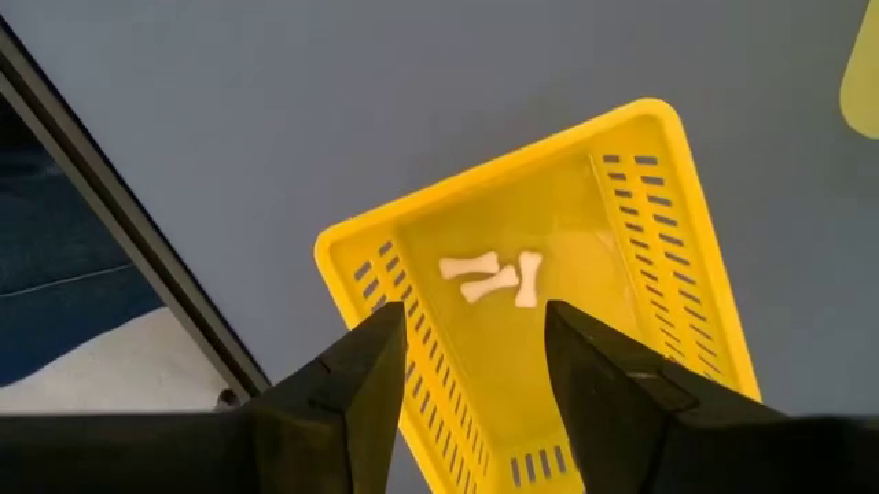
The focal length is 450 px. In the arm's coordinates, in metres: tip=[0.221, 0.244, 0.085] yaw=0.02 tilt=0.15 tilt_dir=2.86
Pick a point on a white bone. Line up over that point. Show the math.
White bone: pixel (504, 280)
Where the gripper would land: (493, 228)
Gap right in the picture: about 0.006 m
Gap up in the picture: about -0.022 m
Picture right, in the arm's axes = (cos(yaw), sin(yaw)) = (cos(0.02), sin(0.02)) = (1.000, 0.020)
Picture up, in the arm's axes = (-sin(yaw), cos(yaw)) = (-0.020, 1.000)
Move = gap right * picture right + gap up * picture up = 0.006 * (1.000, 0.020) + (-0.022) * (-0.020, 1.000) = (0.006, -0.022) m
Goal = tip + move = (0.221, 0.244) + (0.006, -0.022) = (0.227, 0.222) m
Length of the move = sqrt(0.006^2 + (-0.022)^2) = 0.023 m
Lined up to begin with (within 0.02 m)? 0.023 >= 0.02, so no
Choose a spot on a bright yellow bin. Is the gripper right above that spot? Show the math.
Bright yellow bin: pixel (591, 199)
Where the gripper would land: (493, 228)
Gap right in the picture: about 0.039 m
Gap up in the picture: about 0.013 m
Picture right, in the arm's axes = (cos(yaw), sin(yaw)) = (cos(0.02), sin(0.02)) = (1.000, 0.020)
Picture up, in the arm's axes = (-sin(yaw), cos(yaw)) = (-0.020, 1.000)
Move = gap right * picture right + gap up * picture up = 0.039 * (1.000, 0.020) + 0.013 * (-0.020, 1.000) = (0.039, 0.014) m
Goal = tip + move = (0.221, 0.244) + (0.039, 0.014) = (0.260, 0.258) m
Length of the move = sqrt(0.039^2 + 0.014^2) = 0.041 m
Lined up (within 0.02 m)? 0.041 >= 0.02, so no
